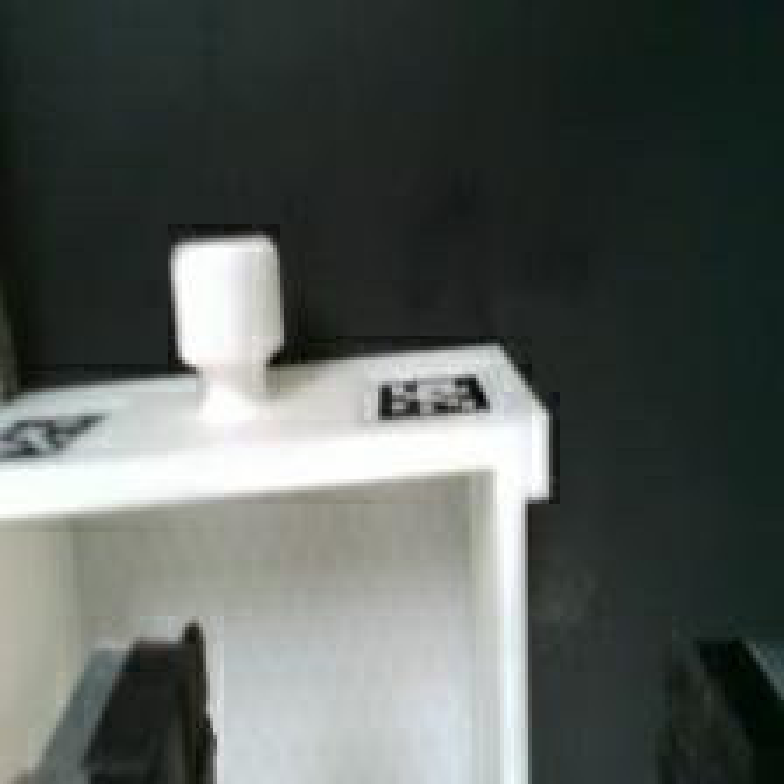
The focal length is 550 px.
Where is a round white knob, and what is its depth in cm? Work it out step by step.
Pixel: (225, 292)
Edges: (176, 332), (281, 324)
Size in the image = sqrt((281 - 176)^2 + (332 - 324)^2) = 105 px
Physical size ≈ 2.0 cm
Depth = focal length * physical size / size in the image = 550 * 2.0 / 105 = 10.5 cm
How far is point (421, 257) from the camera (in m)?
0.133
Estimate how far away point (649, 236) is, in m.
0.133
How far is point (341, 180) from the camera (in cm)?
13.0
